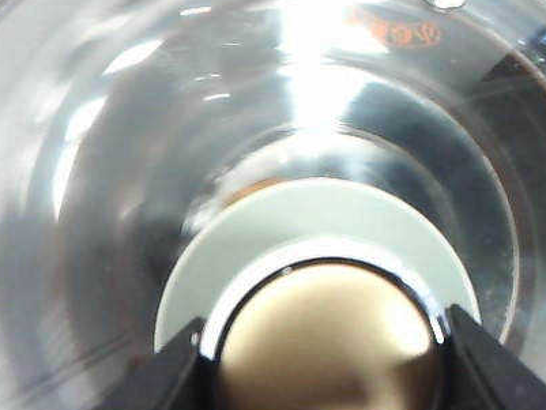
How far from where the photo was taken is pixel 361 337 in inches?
4.29

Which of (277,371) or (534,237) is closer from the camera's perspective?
(277,371)

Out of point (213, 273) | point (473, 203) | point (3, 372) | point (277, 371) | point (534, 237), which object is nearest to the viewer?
point (277, 371)

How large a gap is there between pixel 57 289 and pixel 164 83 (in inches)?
3.36

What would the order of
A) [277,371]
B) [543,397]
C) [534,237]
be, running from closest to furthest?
[543,397] < [277,371] < [534,237]

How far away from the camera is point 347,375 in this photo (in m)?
0.11

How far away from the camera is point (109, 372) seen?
253 mm

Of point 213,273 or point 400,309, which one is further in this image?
point 213,273

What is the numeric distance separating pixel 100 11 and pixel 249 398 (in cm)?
13.2

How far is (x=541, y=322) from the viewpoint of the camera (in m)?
0.26

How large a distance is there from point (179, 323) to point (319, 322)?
3.7 cm

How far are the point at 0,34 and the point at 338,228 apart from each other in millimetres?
115

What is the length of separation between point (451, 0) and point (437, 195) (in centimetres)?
12.7

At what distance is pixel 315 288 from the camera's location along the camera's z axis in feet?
0.36

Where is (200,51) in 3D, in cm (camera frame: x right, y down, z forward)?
(-2.6, -5.5, 22.4)

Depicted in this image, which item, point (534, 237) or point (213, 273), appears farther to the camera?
point (534, 237)

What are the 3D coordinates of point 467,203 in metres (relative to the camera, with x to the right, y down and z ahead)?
(0.092, 0.000, 0.286)

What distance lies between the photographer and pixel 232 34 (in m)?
0.22

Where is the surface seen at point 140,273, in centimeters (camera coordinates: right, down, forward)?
(-5.6, 2.9, 27.6)

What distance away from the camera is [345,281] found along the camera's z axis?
0.362ft

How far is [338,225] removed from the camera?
124mm

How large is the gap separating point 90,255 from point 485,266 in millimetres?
174

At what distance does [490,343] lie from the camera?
0.350 feet
